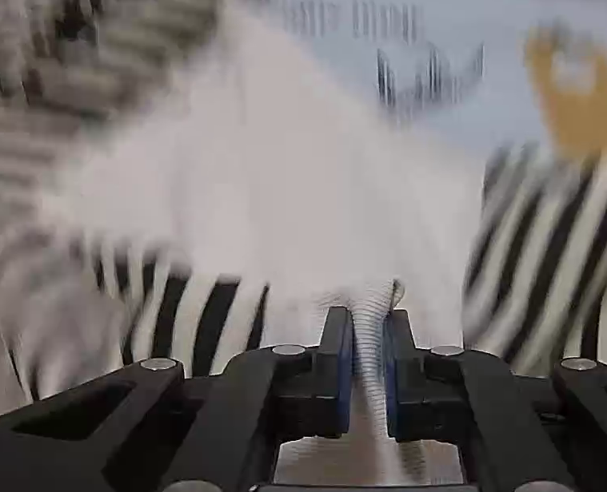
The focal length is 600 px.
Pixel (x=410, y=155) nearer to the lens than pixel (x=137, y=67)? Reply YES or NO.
YES
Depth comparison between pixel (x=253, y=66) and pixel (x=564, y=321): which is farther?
pixel (x=253, y=66)
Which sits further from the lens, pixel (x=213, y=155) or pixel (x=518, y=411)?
pixel (x=213, y=155)
